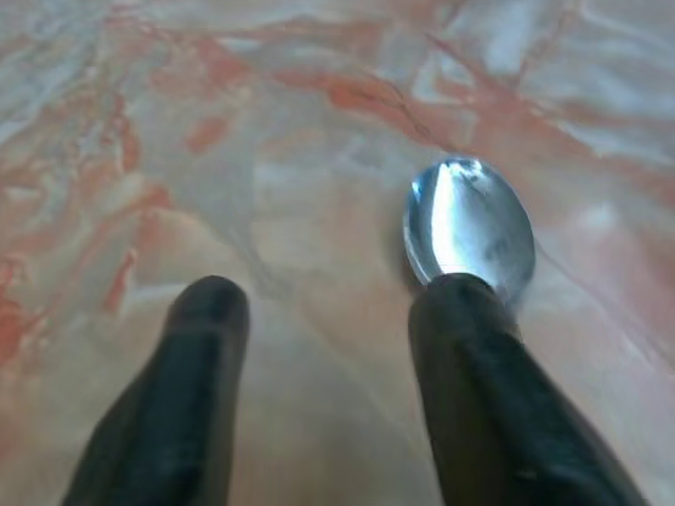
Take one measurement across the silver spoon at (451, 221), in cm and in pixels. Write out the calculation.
Actual size: about 4.5 cm
Edges: (405, 210), (533, 242)
Apparent size = sqrt((533 - 405)^2 + (242 - 210)^2) = 132 px
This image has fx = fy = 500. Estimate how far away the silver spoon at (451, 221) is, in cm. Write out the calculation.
Distance from the camera = focal length * actual size / apparent size = 500 * 4.5 / 132 = 17.0 cm
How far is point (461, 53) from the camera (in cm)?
24.8
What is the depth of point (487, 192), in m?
0.174
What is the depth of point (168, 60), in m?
0.295
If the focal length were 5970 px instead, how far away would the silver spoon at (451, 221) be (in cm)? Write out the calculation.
Distance from the camera = focal length * actual size / apparent size = 5970 * 4.5 / 132 = 203.5 cm
